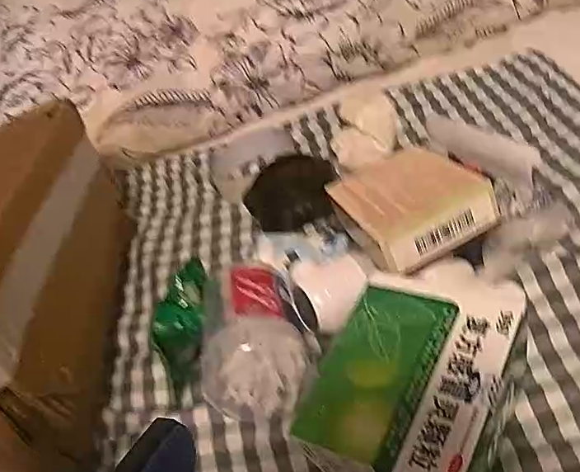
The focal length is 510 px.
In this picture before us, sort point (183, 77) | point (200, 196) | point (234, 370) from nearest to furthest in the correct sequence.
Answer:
1. point (234, 370)
2. point (200, 196)
3. point (183, 77)

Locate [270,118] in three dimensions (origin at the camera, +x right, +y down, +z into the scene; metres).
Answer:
(-0.024, -0.128, 0.550)

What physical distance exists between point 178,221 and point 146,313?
10.1 centimetres

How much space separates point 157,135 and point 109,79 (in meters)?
0.090

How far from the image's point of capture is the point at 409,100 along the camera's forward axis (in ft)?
1.595

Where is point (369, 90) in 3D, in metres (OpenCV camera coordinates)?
(0.082, -0.160, 0.538)

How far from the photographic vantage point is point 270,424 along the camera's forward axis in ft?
0.914

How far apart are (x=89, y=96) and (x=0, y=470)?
400mm

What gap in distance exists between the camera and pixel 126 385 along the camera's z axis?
0.329m

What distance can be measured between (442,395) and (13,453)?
0.255 metres

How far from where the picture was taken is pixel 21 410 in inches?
9.91

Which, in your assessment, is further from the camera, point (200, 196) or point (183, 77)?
point (183, 77)

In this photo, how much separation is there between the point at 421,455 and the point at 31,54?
0.603 metres

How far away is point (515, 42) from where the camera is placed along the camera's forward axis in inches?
21.77

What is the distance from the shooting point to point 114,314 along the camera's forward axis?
0.381 m

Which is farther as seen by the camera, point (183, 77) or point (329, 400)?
point (183, 77)

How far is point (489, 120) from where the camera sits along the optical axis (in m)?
0.421

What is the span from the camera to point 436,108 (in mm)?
462

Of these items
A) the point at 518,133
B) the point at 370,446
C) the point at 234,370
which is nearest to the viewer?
the point at 370,446

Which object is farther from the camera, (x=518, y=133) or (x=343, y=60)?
(x=343, y=60)

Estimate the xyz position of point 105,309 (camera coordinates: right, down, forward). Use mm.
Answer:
(-142, 52, 367)

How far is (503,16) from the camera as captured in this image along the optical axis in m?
0.601

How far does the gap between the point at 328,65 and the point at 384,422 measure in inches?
18.01
